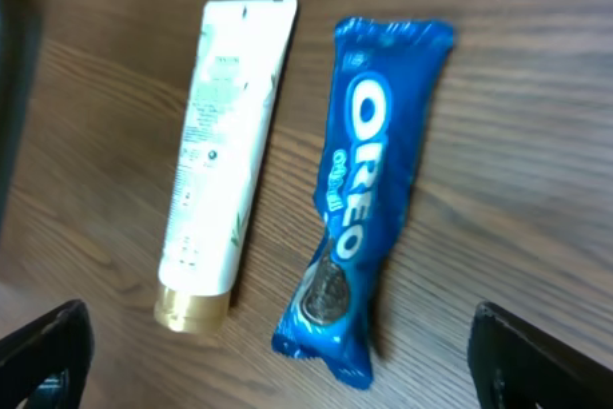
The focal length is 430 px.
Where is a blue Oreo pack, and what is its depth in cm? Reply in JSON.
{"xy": [390, 54], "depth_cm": 20.9}
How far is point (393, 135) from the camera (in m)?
0.205
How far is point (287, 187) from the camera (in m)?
0.275
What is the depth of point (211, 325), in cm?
27.1
